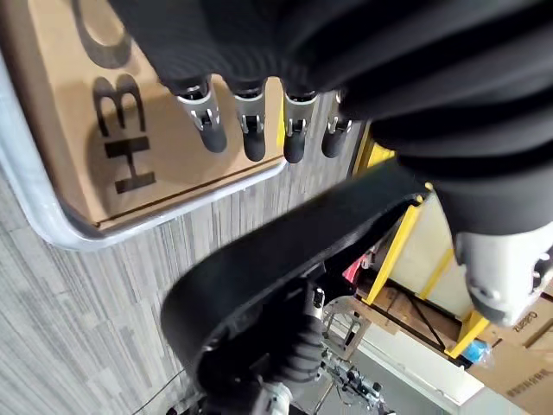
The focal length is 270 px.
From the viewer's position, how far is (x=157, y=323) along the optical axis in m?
1.16

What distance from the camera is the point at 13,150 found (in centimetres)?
21.2

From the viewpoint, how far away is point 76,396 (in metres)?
0.98

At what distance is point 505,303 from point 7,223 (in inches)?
35.33

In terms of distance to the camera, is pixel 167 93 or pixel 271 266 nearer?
pixel 271 266

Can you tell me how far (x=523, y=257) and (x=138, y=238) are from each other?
3.213ft

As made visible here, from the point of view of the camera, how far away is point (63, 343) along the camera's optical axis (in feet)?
2.80

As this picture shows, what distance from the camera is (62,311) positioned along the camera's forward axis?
2.654ft

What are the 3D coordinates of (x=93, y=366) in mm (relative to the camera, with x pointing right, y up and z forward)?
(-687, -530, 984)

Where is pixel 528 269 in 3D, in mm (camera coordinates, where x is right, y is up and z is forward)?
(139, -27, 151)

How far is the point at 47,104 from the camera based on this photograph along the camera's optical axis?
202 millimetres

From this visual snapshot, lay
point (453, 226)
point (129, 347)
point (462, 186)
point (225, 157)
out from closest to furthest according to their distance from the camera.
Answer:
point (462, 186) → point (453, 226) → point (225, 157) → point (129, 347)

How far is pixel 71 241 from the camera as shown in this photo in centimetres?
27.3

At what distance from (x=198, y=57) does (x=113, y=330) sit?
1.18 m

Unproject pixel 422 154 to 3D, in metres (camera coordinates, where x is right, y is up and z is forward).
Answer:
(0.051, 0.024, 0.098)

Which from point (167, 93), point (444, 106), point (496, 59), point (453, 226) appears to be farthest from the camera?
point (167, 93)

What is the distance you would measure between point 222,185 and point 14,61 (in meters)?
0.22

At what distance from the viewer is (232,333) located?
0.25 m

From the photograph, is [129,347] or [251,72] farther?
[129,347]

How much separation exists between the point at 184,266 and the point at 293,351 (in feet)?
3.27

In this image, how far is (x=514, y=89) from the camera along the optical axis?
0.07m

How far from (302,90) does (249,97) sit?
3.8 centimetres

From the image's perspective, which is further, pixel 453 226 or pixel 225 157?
pixel 225 157
